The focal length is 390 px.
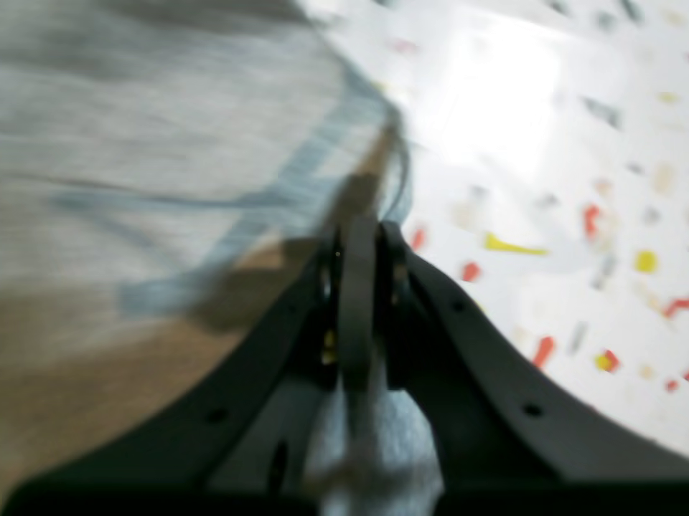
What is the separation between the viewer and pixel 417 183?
0.142 meters

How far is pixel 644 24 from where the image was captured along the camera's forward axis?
0.466ft

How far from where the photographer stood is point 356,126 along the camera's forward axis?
136mm

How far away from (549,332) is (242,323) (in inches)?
4.93

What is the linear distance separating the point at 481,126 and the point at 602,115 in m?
0.051

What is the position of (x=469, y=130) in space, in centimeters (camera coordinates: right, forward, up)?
(4.6, 14.1, 4.7)

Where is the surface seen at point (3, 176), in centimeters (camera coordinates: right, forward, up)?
(-10.1, 12.2, 2.4)

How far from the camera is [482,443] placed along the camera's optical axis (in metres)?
0.061

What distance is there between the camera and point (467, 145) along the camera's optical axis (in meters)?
0.142

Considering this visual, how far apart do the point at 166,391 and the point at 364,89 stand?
11.7 centimetres

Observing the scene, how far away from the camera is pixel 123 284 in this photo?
13.1cm

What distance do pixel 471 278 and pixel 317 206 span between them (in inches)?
2.66

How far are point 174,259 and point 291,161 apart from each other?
50 millimetres

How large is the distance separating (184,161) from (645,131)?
0.574ft

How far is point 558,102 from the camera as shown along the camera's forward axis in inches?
5.65

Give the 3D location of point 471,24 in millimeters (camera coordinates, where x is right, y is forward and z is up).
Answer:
(44, 134, 82)

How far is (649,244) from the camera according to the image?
0.160 m

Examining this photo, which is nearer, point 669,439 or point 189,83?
point 189,83

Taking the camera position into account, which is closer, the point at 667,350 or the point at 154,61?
the point at 154,61

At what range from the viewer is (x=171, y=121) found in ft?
0.416
